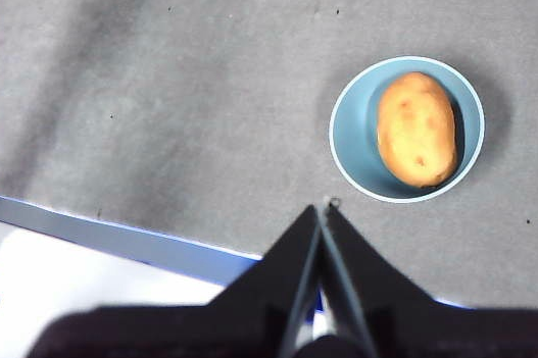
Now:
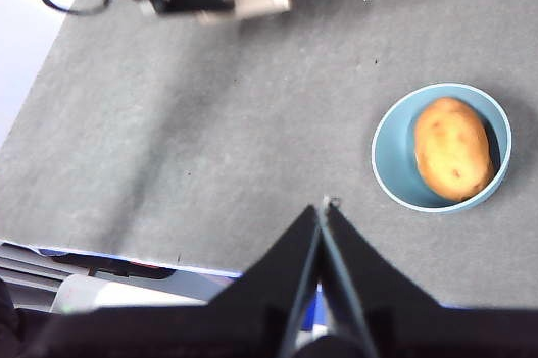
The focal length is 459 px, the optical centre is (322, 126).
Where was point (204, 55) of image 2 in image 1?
out of view
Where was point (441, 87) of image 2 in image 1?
[413, 60]
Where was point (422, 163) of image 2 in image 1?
[384, 144]
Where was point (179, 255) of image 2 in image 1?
[99, 209]
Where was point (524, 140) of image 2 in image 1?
[490, 124]
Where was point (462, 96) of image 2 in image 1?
[434, 73]
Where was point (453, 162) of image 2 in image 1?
[419, 149]
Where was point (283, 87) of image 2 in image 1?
[227, 26]
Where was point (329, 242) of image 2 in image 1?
on the gripper
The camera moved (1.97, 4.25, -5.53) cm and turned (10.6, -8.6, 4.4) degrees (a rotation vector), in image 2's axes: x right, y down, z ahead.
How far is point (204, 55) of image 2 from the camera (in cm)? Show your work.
Same point in image 1: out of view, so can't triangulate
Depth ≈ 70.0 cm
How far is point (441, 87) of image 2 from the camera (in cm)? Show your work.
Same point in image 1: (413, 60)
Lens distortion: small
Corrected for the turn = (413, 60) rotated by (-10.6, 8.6, -4.4) degrees = (484, 135)
Parallax in y = 135 − 87 = 48 px
Pixels from centre = 135 − 126 = 9 px
Depth = (focal length × move down − pixels from centre × move ahead) ÷ parallax = (459 × 4.25 − 9 × (-5.53)) ÷ 48 = (1950.75 − (-49.77)) ÷ 48 = 2000.52 ÷ 48 = 41.7 cm
